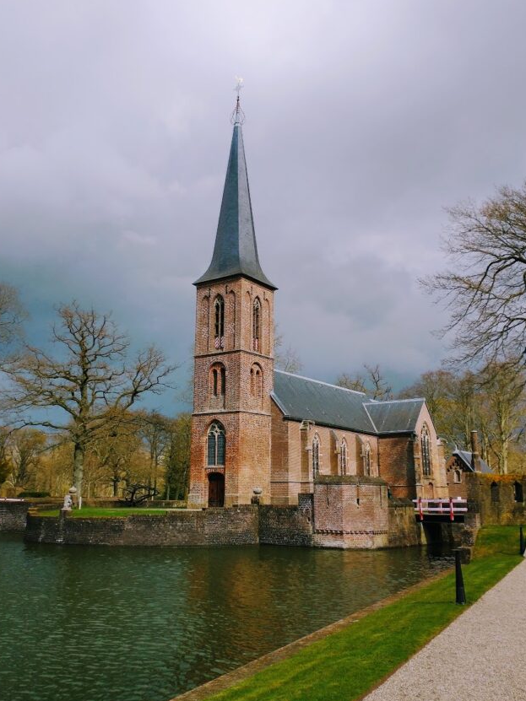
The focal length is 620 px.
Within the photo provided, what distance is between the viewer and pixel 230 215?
128ft

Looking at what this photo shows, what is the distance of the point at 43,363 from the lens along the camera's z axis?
117ft

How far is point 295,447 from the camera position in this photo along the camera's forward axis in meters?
37.0

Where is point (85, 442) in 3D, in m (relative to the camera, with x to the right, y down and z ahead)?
(-10.64, 5.52, 37.07)

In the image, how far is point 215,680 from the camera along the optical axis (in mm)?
8317

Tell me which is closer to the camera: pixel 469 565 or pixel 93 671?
pixel 93 671

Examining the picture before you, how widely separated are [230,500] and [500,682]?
93.2ft

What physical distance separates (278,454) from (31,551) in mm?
15504

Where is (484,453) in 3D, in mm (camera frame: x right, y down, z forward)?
(19821, 9229, 56547)

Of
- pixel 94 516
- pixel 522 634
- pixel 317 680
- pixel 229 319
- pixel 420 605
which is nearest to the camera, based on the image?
pixel 317 680

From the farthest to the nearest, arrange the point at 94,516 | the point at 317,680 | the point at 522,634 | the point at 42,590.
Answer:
the point at 94,516
the point at 42,590
the point at 522,634
the point at 317,680

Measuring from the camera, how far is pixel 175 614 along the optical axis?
14.0 metres

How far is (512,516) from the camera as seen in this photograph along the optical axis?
24.9m

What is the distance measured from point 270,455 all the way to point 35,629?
82.1 feet

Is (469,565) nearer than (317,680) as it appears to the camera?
No

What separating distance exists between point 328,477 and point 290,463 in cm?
619

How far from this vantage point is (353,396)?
4802 centimetres

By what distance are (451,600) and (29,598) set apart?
10.1m

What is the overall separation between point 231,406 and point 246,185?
14.5 m

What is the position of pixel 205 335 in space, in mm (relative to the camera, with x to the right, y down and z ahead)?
(-3552, -939, 38213)

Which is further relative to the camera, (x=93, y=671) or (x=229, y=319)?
(x=229, y=319)

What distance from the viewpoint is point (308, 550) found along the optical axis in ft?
94.4

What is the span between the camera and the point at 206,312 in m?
38.5
